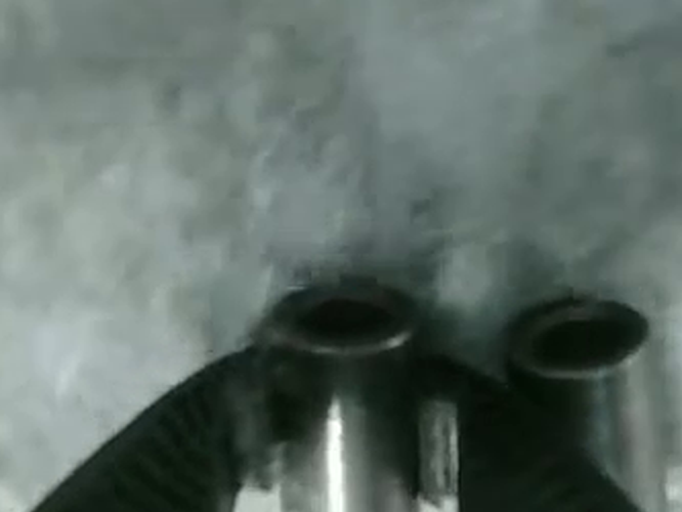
> The sleeve at pixel (341, 484) is how far from the camera?
~11.8 cm
> Depth check: which is nearer the camera, the surface at (320, 201) or the surface at (324, 345)?
the surface at (324, 345)
> How far is the surface at (496, 304) from me, looking through this camera?
~13.3 cm
> Work out how far the sleeve at pixel (341, 484) is from the surface at (379, 15).
~6.1 cm
> How far away from the viewer does the surface at (429, 232) sit?
~13.2 cm
> Please determine how far apart the surface at (429, 232) and the surface at (496, 304) are.
~1.4 cm
> How far is the surface at (379, 15) from where the picture was taken?
~12.1 cm
> Find the distance between the surface at (633, 39) and the camera.
~11.4 cm
